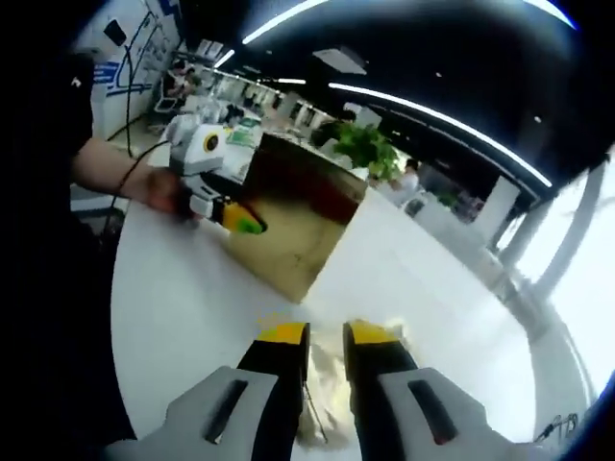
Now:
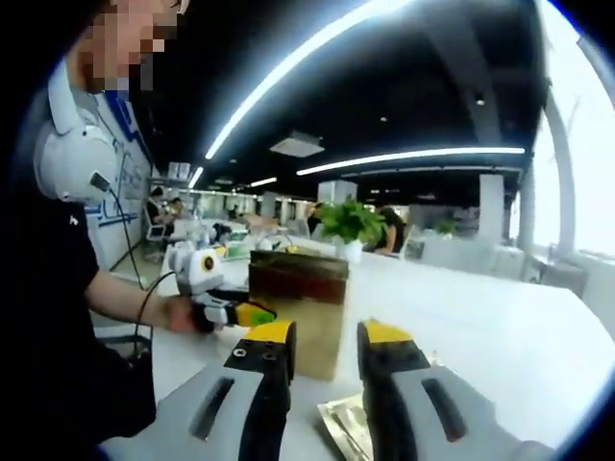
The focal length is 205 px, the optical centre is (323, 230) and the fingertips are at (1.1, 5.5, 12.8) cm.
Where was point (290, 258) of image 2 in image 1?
[309, 155]
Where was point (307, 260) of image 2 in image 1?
[327, 164]
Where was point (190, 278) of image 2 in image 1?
[187, 154]
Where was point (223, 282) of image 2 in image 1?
[220, 166]
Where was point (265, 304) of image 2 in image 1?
[258, 212]
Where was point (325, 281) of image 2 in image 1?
[338, 196]
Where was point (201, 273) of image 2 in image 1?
[200, 152]
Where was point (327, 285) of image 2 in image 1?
[337, 201]
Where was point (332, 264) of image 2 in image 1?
[351, 180]
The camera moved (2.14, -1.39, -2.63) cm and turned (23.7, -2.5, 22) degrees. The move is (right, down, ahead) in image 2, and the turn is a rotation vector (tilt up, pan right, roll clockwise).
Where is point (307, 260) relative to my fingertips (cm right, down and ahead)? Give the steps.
Same point in image 1: (327, 164)
Lens distortion: small
Corrected for the turn = (327, 164) rotated by (-23.7, 2.5, -22) degrees = (327, 250)
Parallax in x = 327 − 307 = 20 px
Pixels from centre = 327 − 323 = 4 px
Depth = (focal length × move right − pixels from centre × move ahead) / parallax = (205 × 2.14 − 4 × (-2.63)) / 20 = (438.7 − (-10.52)) / 20 = 449.22 / 20 = 22.5 cm
Right of the camera = (x − centre x) × depth / focal length = (307 − 323) × 22.5 / 205 = -1.8 cm
Down from the camera = (y − centre y) × depth / focal length = (260 − 230) × 22.5 / 205 = 3.3 cm
Offset = (right, down, depth) − fingertips = (-1.8, 3.3, 22.5) − (1.1, 5.5, 12.8) = (-2.9, -2.2, 9.7) cm
Between the fingers? no
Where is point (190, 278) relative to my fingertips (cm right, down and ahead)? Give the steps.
Same point in image 1: (187, 154)
Lens distortion: too large to triangulate
Depth by eye ≈ 24.0 cm
Right of the camera ≈ -18.9 cm
Down from the camera ≈ 6.7 cm
Offset = (right, down, depth) − fingertips = (-18.9, 6.7, 24.0) − (1.1, 5.5, 12.8) = (-20.0, 1.2, 11.2) cm
Between the fingers? no
